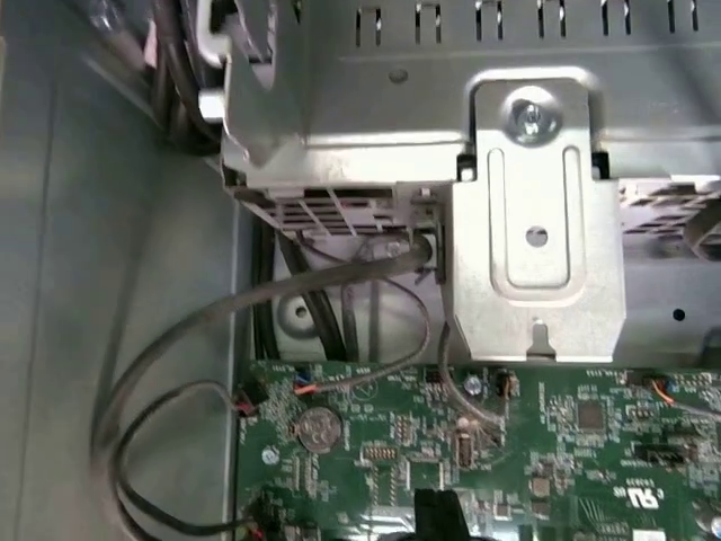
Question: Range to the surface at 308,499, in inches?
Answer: Somewhere near 8.1 inches.

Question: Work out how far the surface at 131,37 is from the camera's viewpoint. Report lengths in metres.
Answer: Close to 0.131 metres.

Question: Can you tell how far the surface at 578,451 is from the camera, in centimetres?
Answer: The camera is 19.8 centimetres from the surface at 578,451.

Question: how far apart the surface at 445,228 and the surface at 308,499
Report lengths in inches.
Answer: The distance is about 5.7 inches.

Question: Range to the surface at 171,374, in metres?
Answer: I'd estimate 0.155 metres.

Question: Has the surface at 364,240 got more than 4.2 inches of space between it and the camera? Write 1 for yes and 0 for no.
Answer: 1

